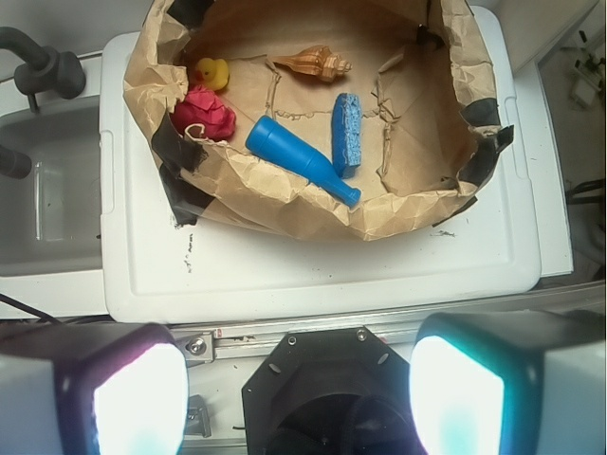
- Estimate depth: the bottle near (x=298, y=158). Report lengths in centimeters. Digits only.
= 26.9
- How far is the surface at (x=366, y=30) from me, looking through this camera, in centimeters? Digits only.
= 29.0
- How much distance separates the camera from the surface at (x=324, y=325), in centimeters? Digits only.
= 28.6
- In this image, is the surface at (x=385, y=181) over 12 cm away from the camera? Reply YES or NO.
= YES
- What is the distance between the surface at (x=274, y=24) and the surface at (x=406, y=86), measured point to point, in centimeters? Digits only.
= 13.8
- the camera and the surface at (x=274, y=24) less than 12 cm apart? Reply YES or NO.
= NO
